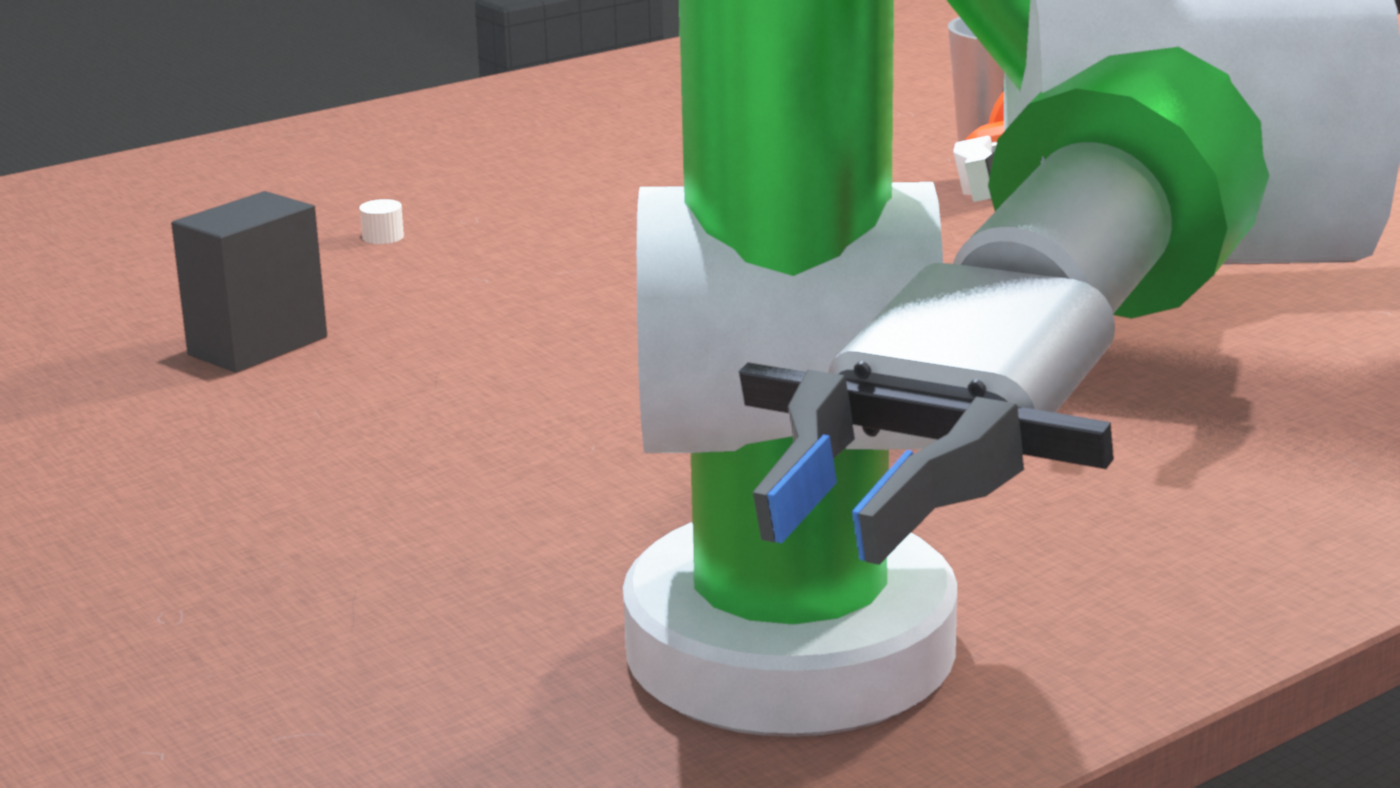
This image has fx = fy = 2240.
Farther one, the box at (x=250, y=280) or the spot at pixel (x=151, y=244)?
A) the box at (x=250, y=280)
B) the spot at pixel (x=151, y=244)
B
i need the depth for the cap at (x=381, y=221)
A) 135 cm
B) 70 cm
A
Is the spot at pixel (x=989, y=146) located more distant from the camera compared to the spot at pixel (x=715, y=555)?
A) No
B) Yes
B
Tell me if the spot at pixel (x=214, y=387) is farther away than the spot at pixel (x=1101, y=79).
A) No
B) Yes
B
